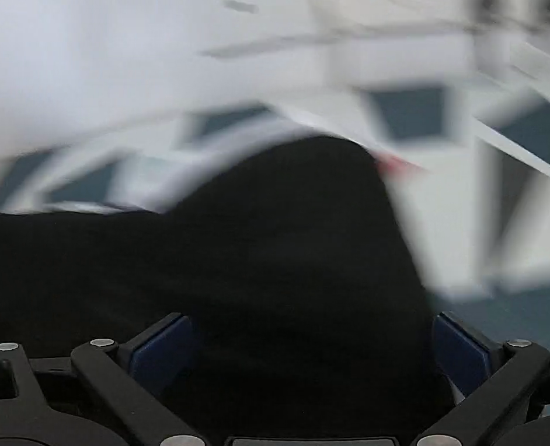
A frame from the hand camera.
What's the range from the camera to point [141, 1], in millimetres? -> 372mm
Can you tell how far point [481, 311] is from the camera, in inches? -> 9.0in
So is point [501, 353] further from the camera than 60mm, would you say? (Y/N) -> Y
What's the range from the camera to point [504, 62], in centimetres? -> 40.0cm
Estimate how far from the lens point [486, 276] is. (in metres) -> 0.246m
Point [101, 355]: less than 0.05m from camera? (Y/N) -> N
